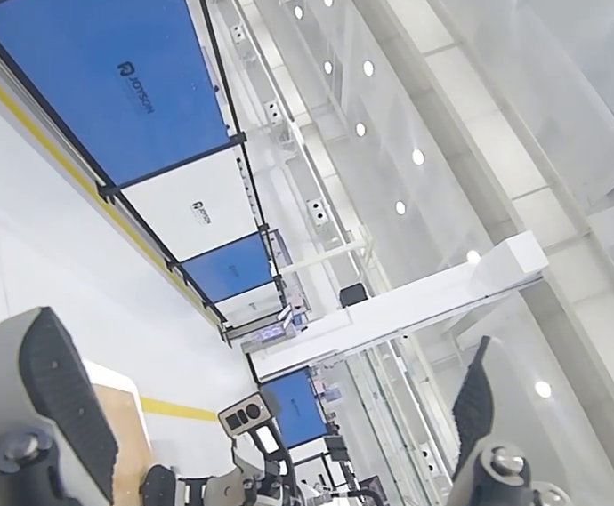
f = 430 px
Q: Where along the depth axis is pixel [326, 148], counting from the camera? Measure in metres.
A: 7.72
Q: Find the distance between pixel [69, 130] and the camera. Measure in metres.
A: 2.62
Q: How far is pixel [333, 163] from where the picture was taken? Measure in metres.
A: 7.72
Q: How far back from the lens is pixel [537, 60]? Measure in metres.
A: 5.17
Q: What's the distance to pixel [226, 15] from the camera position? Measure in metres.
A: 7.60
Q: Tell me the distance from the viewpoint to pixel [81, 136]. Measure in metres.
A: 2.70
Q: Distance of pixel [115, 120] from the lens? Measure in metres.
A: 2.70
